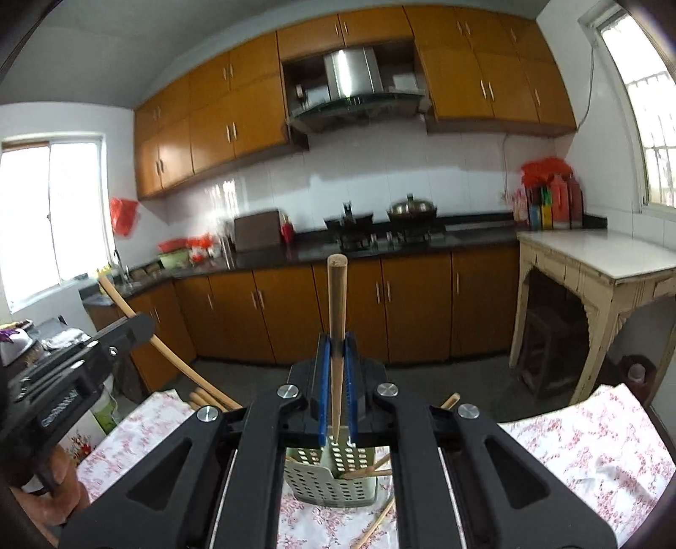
The holder at pixel (x=329, y=487) appears at a camera distance of 25 cm.
Straight-line distance, the holder at pixel (x=329, y=487) to the spot at pixel (x=254, y=168): 213 cm.
Between the spot at pixel (x=254, y=168) and the spot at pixel (x=402, y=315), the object deeper in the scene is the spot at pixel (x=254, y=168).
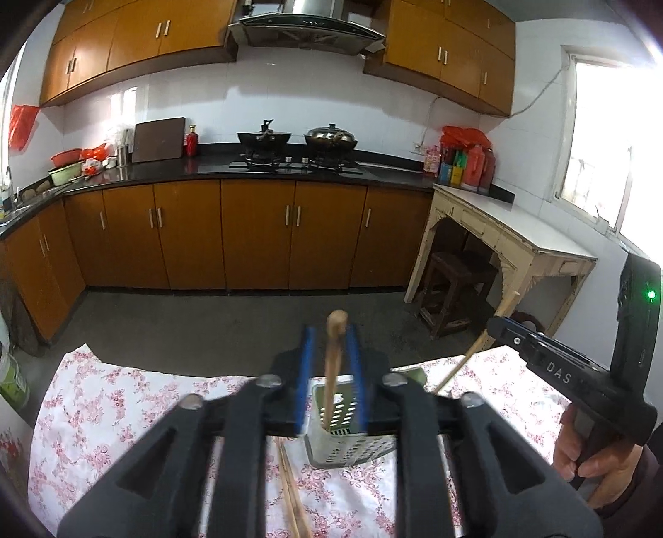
The spot at pixel (x=189, y=255) appears at a camera distance of 127 cm.
Straight-line distance, the pale green perforated utensil holder at pixel (x=339, y=447) to the cream side table at pixel (x=518, y=236): 92 cm.
Between the pale green perforated utensil holder at pixel (x=339, y=447) and the cream side table at pixel (x=518, y=236), the object deeper in the scene is the cream side table.
